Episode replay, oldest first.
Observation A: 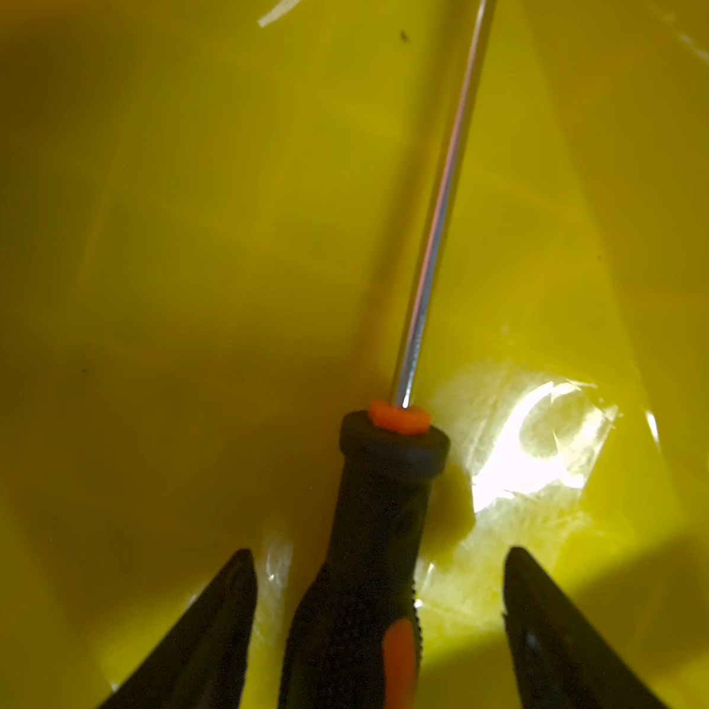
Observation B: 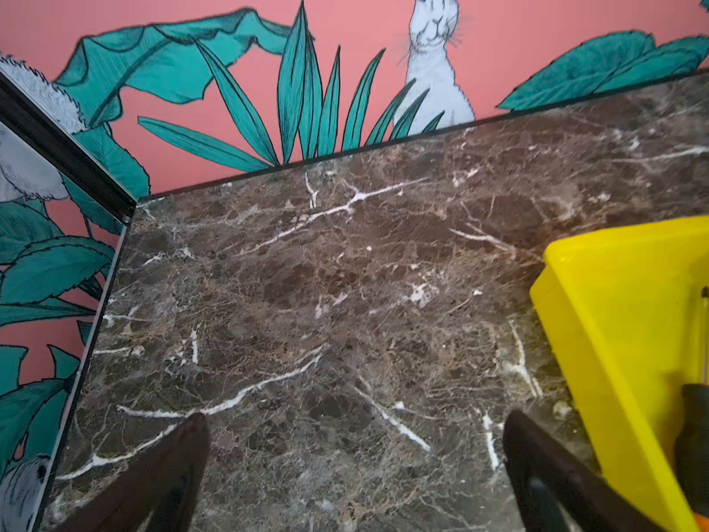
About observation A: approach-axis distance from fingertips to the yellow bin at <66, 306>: 2 centimeters.
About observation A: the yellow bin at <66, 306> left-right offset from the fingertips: Left: 7 centimeters.
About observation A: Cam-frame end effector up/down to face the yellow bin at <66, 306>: Up.
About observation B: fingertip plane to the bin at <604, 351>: 10 centimeters.
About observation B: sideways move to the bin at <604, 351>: Right: 18 centimeters.
